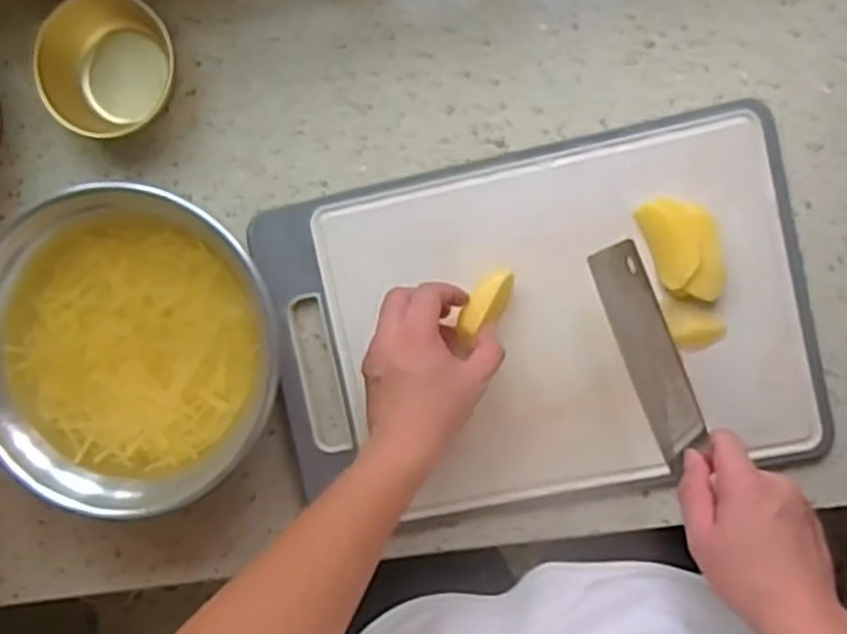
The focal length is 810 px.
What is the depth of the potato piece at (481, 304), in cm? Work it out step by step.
Opposite edges: (512, 272), (457, 339)
Real span: about 6.8 cm
Span in pixels = sqrt((512 - 457)^2 + (339 - 272)^2) = 87 px
Depth = focal length * real span / span in pixels = 810 * 6.8 / 87 = 63.3 cm
